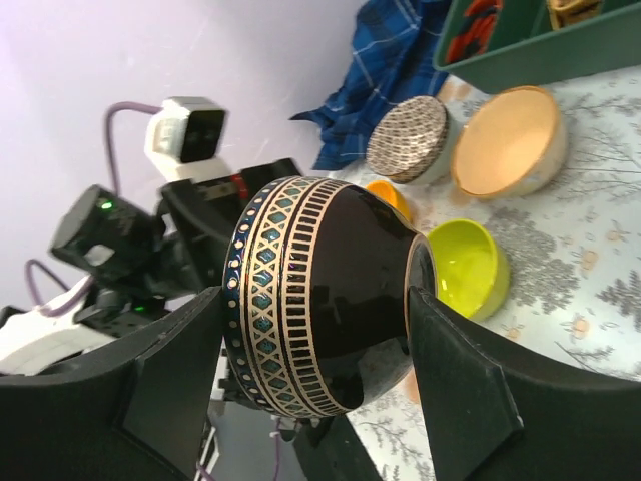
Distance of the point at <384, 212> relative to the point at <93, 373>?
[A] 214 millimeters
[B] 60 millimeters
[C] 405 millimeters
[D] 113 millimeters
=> D
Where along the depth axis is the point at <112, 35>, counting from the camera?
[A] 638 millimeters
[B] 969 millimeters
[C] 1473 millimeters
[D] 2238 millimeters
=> A
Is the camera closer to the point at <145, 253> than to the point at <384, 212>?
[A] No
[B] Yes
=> A
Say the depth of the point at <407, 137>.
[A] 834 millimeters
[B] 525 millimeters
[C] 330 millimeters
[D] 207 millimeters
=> B
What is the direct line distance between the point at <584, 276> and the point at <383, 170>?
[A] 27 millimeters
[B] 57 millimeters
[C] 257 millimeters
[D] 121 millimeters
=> C
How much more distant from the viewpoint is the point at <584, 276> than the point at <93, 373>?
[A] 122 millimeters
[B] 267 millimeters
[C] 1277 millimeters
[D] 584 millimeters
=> B
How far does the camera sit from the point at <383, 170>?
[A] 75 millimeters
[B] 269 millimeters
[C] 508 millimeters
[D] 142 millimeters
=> C
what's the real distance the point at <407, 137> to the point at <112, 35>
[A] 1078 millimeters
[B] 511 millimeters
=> B
